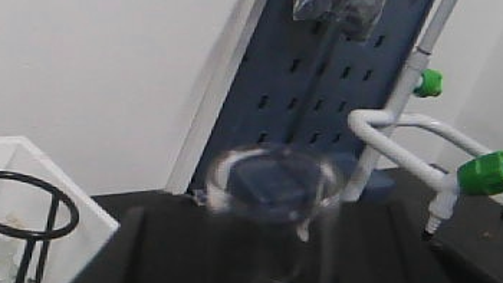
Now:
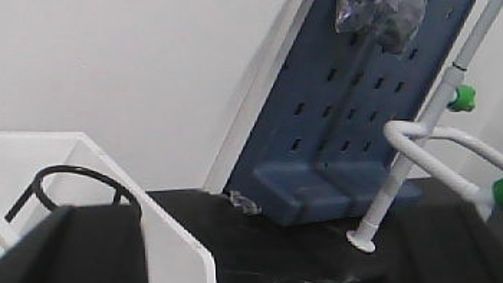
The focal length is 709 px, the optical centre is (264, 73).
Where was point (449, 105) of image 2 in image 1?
[415, 91]
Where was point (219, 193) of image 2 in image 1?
[182, 193]
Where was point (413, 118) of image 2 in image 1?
[382, 106]
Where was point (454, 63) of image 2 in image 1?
[419, 48]
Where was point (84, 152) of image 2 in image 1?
[24, 157]
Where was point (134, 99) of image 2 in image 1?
[85, 99]
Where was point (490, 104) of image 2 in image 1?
[465, 87]
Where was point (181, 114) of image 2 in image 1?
[138, 112]
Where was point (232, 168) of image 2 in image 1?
[195, 167]
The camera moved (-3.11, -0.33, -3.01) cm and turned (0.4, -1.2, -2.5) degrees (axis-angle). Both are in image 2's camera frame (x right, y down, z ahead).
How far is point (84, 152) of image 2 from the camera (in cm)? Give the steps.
Match in image 1: (24, 157)
Lens distortion: small
Without the rotation = (24, 157) rotated by (-0.4, 1.2, 2.5) degrees = (37, 151)
Parallax in x = 37 - 84 = -47 px
Pixels from centre = 37 - 264 = -227 px
Depth = (focal length × move right - pixels from centre × move ahead) / parallax = (709 × (-3.11) - (-227) × (-3.01)) / (-47) = (-2204.99 - 683.27) / (-47) = -2888.26 / (-47) = 61.5 cm
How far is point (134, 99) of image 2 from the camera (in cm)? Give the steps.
Match in image 1: (85, 99)
Lens distortion: small
Without the rotation = (85, 99) rotated by (-0.4, 1.2, 2.5) degrees = (100, 96)
Parallax in x = 100 - 134 = -34 px
Pixels from centre = 100 - 264 = -164 px
Depth = (focal length × move right - pixels from centre × move ahead) / parallax = (709 × (-3.11) - (-164) × (-3.01)) / (-34) = (-2204.99 - 493.64) / (-34) = -2698.63 / (-34) = 79.4 cm
